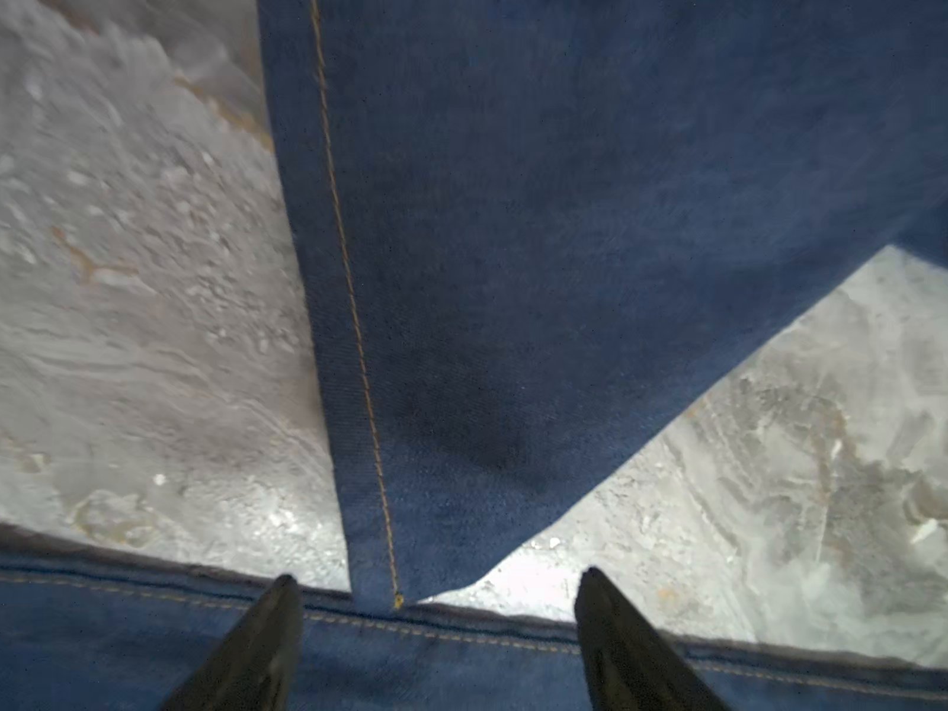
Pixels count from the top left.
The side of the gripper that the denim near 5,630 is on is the left.
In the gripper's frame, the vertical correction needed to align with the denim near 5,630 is 2.9 centimeters down.
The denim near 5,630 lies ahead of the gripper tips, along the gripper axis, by 1.2 centimeters.
